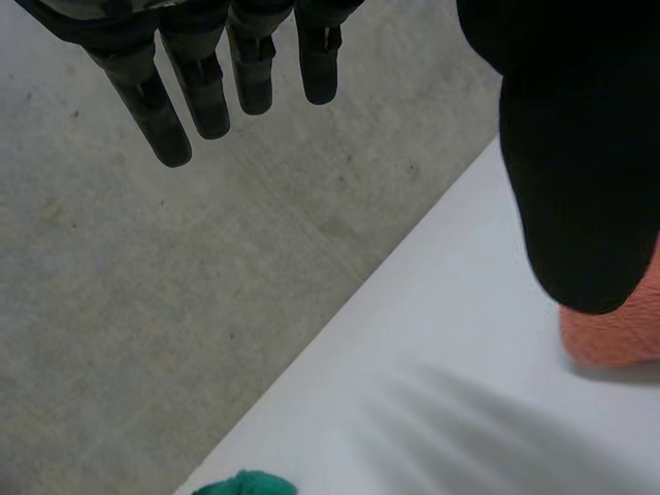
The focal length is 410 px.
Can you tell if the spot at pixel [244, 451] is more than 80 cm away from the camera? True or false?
false
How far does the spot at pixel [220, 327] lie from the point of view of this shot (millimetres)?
625 mm
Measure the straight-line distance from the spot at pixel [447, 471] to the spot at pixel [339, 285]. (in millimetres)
440 mm
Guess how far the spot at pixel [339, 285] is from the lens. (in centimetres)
68.2 cm
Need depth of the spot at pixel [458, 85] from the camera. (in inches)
29.9 in
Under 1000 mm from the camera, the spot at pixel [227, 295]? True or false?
true
